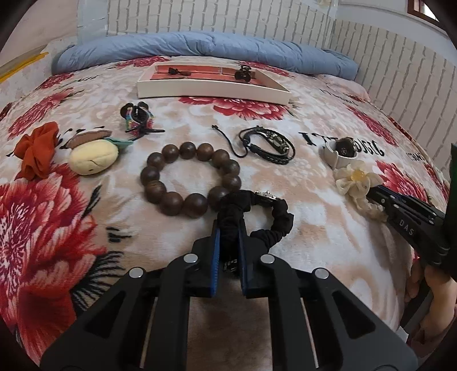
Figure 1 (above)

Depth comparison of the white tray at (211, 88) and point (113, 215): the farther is the white tray at (211, 88).
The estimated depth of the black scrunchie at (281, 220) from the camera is 124 millimetres.
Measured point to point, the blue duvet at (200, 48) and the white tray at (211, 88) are 658 millimetres apart.
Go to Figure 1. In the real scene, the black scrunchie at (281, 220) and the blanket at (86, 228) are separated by 156 millimetres, point to point.
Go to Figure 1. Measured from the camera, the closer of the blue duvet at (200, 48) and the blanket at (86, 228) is the blanket.
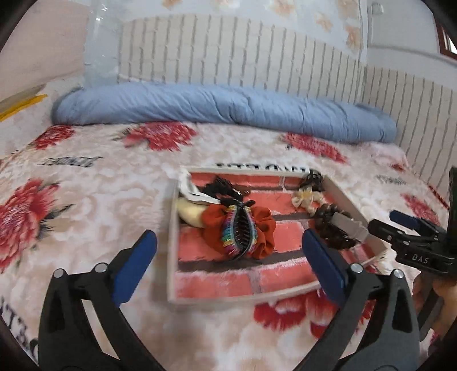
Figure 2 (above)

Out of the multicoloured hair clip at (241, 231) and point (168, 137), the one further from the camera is point (168, 137).
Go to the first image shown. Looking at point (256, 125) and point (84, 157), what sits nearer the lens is point (84, 157).
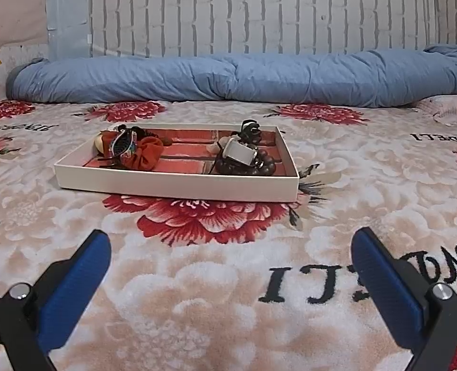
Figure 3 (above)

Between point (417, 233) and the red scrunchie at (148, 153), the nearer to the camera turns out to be point (417, 233).
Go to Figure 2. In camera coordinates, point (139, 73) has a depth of 867 millimetres.
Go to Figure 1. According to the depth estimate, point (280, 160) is 202 millimetres from the camera.
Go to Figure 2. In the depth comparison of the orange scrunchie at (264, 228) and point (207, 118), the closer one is the orange scrunchie at (264, 228).
